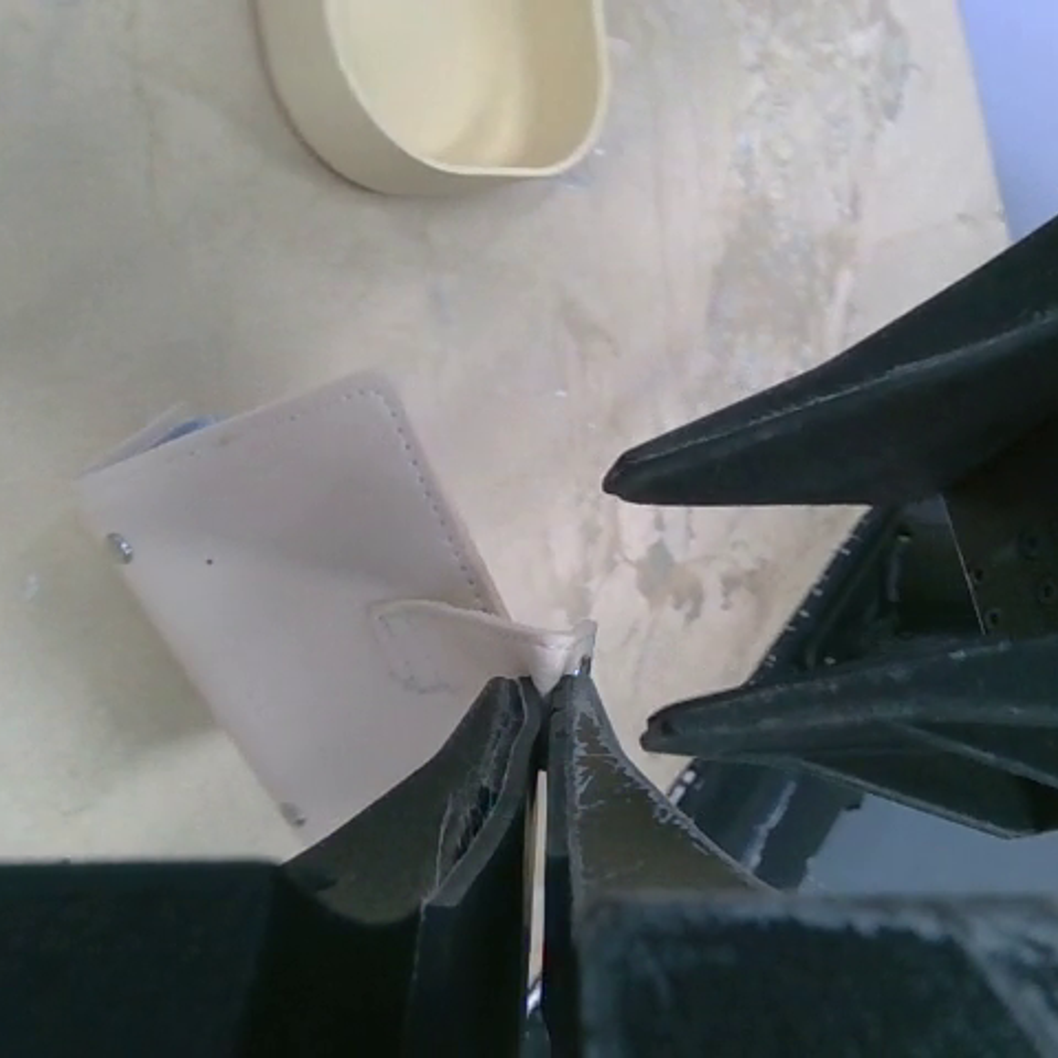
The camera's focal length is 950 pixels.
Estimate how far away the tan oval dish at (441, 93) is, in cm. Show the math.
Actual size ≈ 10.0 cm
Edge pixels: (281, 96), (605, 96)
Size in pixels = 605 - 281 = 324 px
Distance = focal length * actual size / size in pixels = 950 * 10.0 / 324 = 29.3 cm
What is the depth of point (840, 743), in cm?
15.5
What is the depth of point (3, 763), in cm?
23.4
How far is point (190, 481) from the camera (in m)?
0.183
